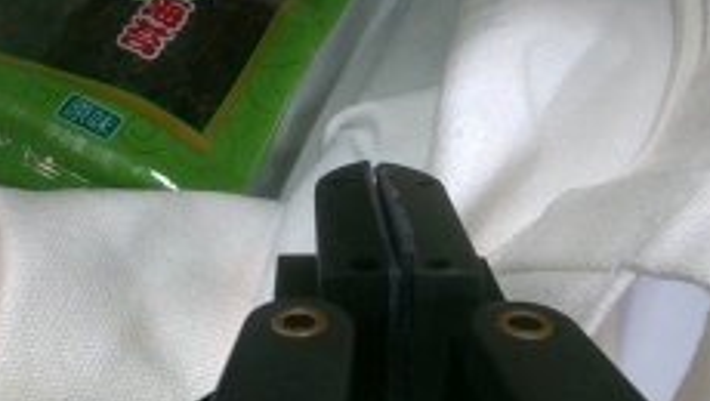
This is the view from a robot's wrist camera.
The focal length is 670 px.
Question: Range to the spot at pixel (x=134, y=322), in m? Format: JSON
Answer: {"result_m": 0.099}

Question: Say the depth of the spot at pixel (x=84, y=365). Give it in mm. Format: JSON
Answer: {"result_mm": 88}

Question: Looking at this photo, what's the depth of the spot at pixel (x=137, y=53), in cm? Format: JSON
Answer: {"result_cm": 14.9}

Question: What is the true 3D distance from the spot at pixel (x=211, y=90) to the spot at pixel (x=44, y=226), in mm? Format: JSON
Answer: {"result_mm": 52}

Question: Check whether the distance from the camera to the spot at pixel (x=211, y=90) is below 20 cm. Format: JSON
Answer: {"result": true}

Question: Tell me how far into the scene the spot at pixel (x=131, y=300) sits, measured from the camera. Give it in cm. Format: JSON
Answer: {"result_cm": 11.0}

